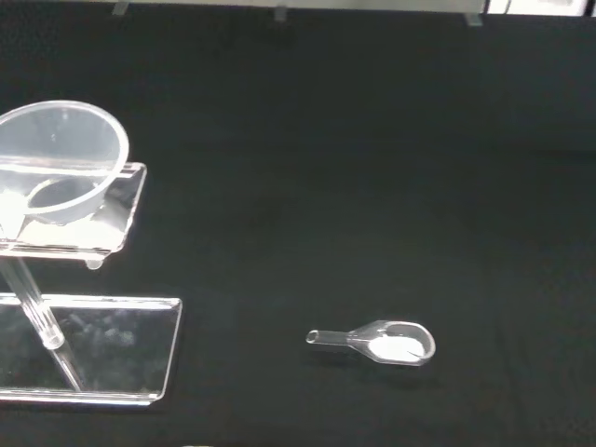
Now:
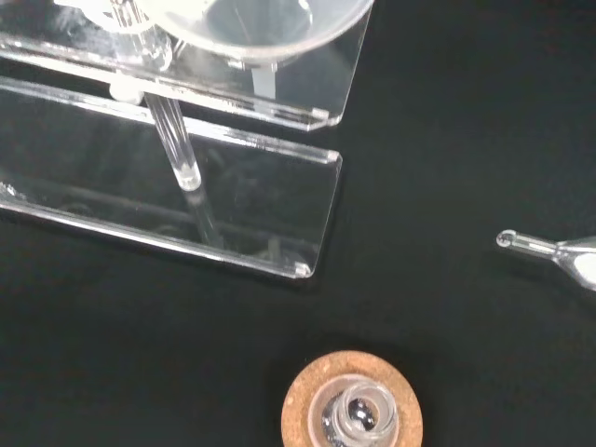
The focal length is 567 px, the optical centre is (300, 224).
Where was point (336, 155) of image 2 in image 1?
[177, 300]
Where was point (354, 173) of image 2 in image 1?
[192, 311]
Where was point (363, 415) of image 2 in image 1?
out of view
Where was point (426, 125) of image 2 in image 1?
[246, 267]
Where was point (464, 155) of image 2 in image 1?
[277, 283]
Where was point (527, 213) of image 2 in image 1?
[329, 316]
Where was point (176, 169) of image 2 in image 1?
[41, 333]
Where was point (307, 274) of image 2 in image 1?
[157, 398]
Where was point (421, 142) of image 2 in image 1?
[243, 280]
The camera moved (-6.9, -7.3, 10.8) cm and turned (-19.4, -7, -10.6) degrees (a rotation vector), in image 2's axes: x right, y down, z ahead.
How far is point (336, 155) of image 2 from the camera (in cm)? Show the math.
Match in image 1: (177, 300)
Lens distortion: small
With the camera's turn undone = (177, 300) rotated by (19.4, 7, 10.6) degrees = (253, 89)
Disparity in x = 253 - 336 = -83 px
Pixels from centre = 253 - 300 = -47 px
Depth = (focal length * move right - pixels from centre * move ahead) / disparity = (567 * (-6.9) - (-47) * 10.8) / (-83) = (-3912.3 - (-507.6)) / (-83) = -3404.7 / (-83) = 41.0 cm
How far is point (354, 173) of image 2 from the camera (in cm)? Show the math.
Match in image 1: (192, 311)
Lens distortion: small
With the camera's turn undone = (192, 311) rotated by (19.4, 7, 10.6) degrees = (266, 103)
Disparity in x = 266 - 354 = -88 px
Pixels from centre = 266 - 300 = -34 px
Depth = (focal length * move right - pixels from centre * move ahead) / disparity = (567 * (-6.9) - (-34) * 10.8) / (-88) = (-3912.3 - (-367.2)) / (-88) = -3545.1 / (-88) = 40.3 cm
